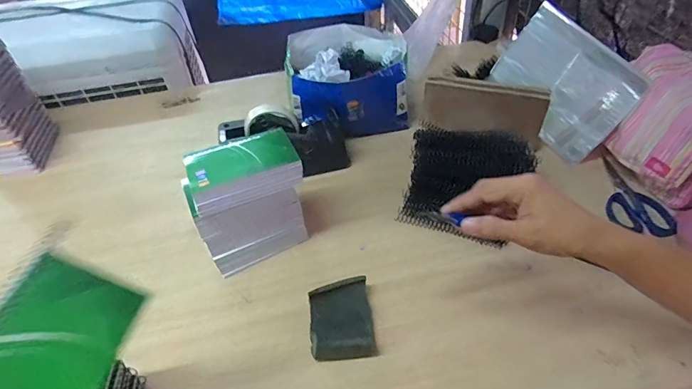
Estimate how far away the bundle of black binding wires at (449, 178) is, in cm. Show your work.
Edge pixels: (412, 134), (536, 167)
True size ≈ 19.1 cm
Apparent size = √((536 - 412)² + (167 - 134)²) = 128 px
Focal length ≈ 410 px
Depth = focal length · true size / apparent size = 410 · 19.1 / 128 = 61.2 cm
